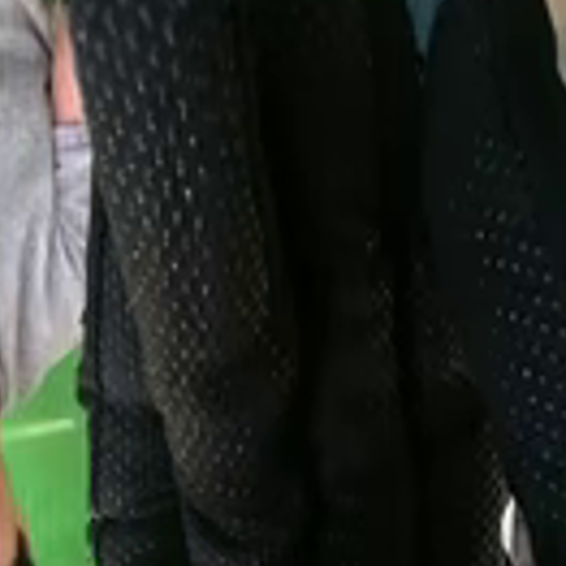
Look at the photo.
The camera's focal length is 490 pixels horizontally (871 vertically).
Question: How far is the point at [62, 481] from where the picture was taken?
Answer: 1.23 m

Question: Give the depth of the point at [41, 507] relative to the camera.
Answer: 1.21 m

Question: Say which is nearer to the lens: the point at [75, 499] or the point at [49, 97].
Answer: the point at [49, 97]

